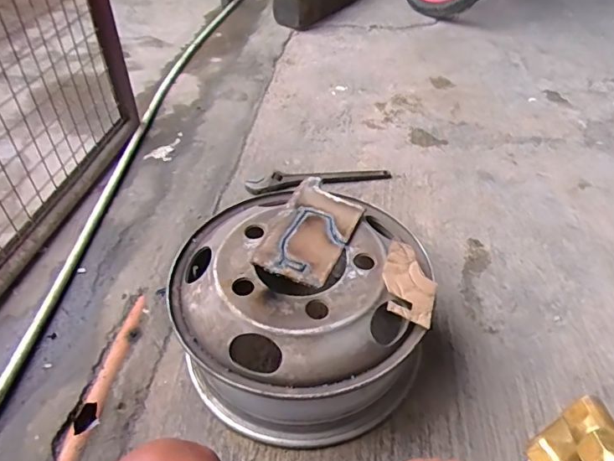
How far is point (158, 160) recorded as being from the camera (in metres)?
1.35

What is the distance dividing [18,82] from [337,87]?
1018 mm

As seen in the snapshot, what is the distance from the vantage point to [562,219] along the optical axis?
46.74 inches

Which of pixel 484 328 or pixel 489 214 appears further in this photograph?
pixel 489 214

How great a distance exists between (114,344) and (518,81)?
63.49 inches

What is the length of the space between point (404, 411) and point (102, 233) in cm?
78.5

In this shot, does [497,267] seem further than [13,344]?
Yes

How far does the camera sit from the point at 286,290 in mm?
727

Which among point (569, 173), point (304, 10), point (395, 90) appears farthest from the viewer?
point (304, 10)

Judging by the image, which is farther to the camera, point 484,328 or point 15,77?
point 15,77

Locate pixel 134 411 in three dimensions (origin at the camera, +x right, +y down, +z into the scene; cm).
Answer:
(-29.5, 31.0, 81.4)

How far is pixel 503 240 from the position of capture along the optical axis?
1.12m

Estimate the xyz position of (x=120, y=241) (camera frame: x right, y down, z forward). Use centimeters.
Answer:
(-43.8, 2.7, 111.9)

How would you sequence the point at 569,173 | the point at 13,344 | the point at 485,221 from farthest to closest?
the point at 569,173, the point at 485,221, the point at 13,344

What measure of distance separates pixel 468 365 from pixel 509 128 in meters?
0.91

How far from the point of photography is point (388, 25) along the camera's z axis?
7.405ft

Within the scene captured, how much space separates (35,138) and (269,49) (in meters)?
1.11

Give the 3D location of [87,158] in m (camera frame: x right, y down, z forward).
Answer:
(-0.569, -0.186, 1.239)

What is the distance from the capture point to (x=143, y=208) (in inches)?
47.12

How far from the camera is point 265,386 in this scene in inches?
25.99

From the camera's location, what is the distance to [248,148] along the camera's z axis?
4.638 feet

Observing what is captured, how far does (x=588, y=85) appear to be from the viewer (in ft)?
5.77

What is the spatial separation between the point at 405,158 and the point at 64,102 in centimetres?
93.2
